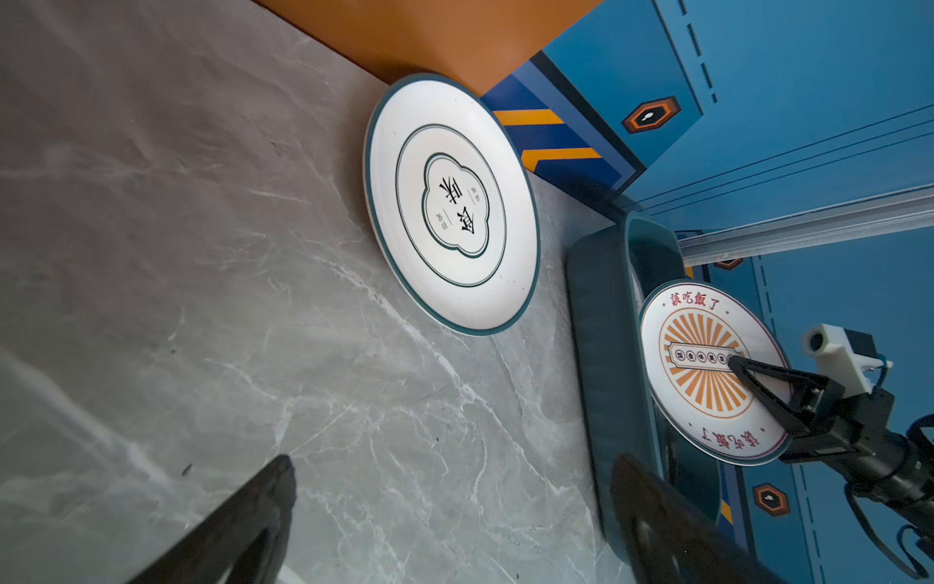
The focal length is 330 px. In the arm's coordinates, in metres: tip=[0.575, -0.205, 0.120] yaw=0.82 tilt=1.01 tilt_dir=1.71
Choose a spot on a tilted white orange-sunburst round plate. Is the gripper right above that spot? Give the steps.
Tilted white orange-sunburst round plate: at (697, 389)
Where the gripper would land: (316, 433)
Error right in the picture ≈ 0.362 m
Error up in the picture ≈ 0.012 m
Picture right, in the arm's axes = (cos(yaw), sin(yaw)) = (cos(0.82), sin(0.82)) = (0.682, 0.731)
Picture up, in the arm's axes = (-sin(yaw), cos(yaw)) = (-0.731, 0.682)
Move = error right * picture right + error up * picture up = 0.362 * (0.682, 0.731) + 0.012 * (-0.731, 0.682) = (0.238, 0.273) m
New position = tip + move = (0.575, -0.205) + (0.238, 0.273) = (0.813, 0.068) m
Length of the move = sqrt(0.238^2 + 0.273^2) = 0.362 m
Lined up (within 0.02 m)? 0.362 >= 0.02, so no
